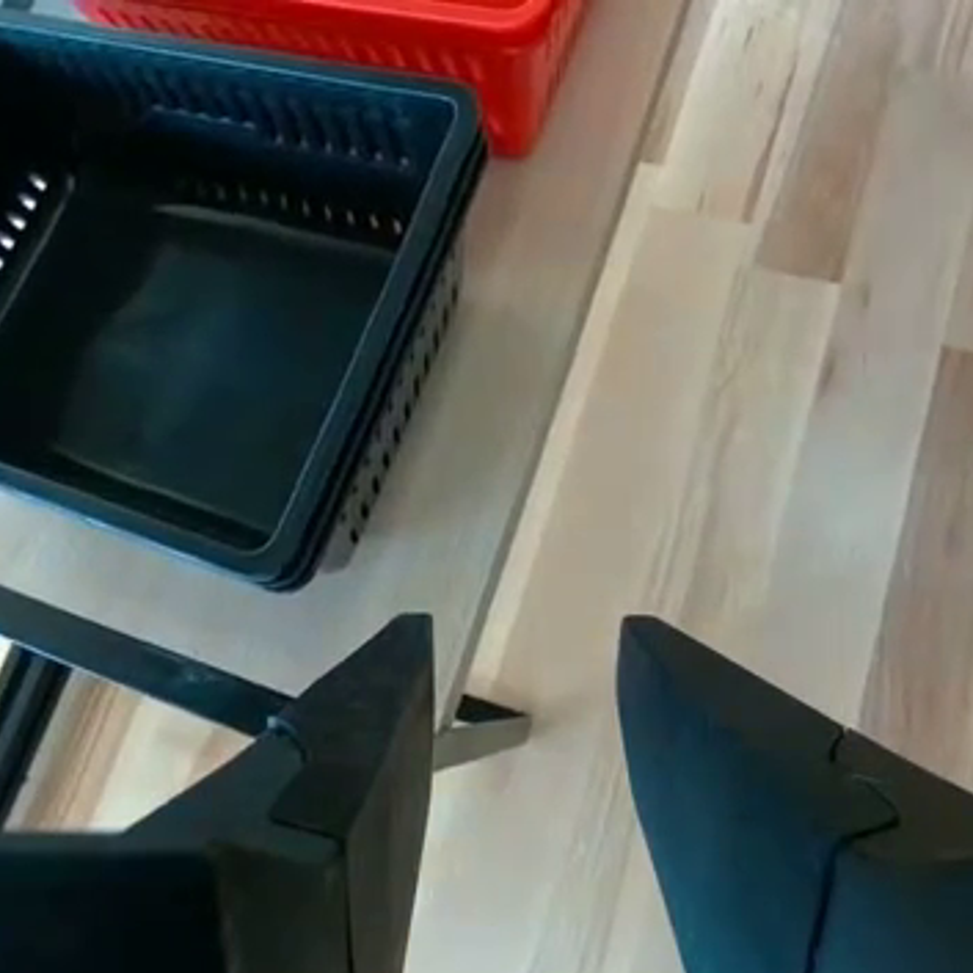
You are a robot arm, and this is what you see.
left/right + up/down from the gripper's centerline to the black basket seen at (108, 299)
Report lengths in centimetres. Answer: left: 11.5, up: 2.3
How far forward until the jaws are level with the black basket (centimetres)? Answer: 17.1
